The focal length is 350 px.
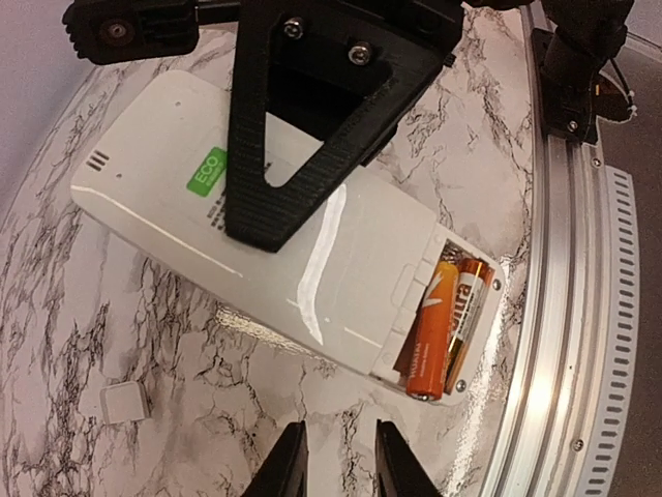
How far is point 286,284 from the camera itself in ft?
0.291

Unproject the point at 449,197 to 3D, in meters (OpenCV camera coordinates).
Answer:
(0.101, -0.053, 0.300)

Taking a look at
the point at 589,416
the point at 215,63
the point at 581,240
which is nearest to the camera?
the point at 589,416

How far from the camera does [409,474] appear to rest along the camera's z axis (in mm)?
64

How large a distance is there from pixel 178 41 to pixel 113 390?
308mm

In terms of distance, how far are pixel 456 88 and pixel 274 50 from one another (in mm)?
317

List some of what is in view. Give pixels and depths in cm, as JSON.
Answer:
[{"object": "white remote control", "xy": [279, 271], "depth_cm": 8.9}]

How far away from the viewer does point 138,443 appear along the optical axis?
0.844 ft

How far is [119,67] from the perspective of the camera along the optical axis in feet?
1.490

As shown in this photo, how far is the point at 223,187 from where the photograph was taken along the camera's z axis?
89 millimetres

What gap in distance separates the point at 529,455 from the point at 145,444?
33.2 centimetres

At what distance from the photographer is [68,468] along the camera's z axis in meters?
0.252

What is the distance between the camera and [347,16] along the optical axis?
0.285 feet

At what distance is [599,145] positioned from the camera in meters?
0.299

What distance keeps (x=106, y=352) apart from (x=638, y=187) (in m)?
0.586

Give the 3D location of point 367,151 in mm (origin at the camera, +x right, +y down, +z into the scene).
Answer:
(9, -29, 96)

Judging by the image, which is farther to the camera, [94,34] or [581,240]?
[581,240]

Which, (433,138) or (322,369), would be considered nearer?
(322,369)
